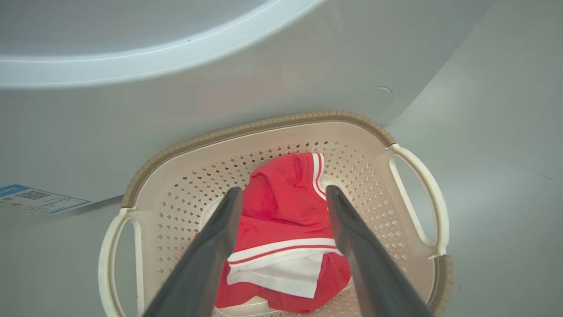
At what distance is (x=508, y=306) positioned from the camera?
33.4cm

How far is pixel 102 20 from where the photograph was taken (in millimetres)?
128

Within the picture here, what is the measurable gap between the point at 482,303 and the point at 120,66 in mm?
557

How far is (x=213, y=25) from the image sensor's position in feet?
0.481

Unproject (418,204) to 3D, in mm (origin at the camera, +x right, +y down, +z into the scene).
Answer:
(218, 54, 341)

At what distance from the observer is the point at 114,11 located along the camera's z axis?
0.125 m

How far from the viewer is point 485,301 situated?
1.082ft

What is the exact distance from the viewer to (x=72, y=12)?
11.9 cm

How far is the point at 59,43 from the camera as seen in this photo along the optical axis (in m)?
0.135

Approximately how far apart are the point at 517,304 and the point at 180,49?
0.596 meters

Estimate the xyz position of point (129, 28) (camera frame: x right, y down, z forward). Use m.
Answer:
(-0.102, -0.094, 0.137)

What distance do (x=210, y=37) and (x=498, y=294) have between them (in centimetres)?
54.1

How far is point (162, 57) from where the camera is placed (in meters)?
0.159

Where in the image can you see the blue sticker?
[37,199]
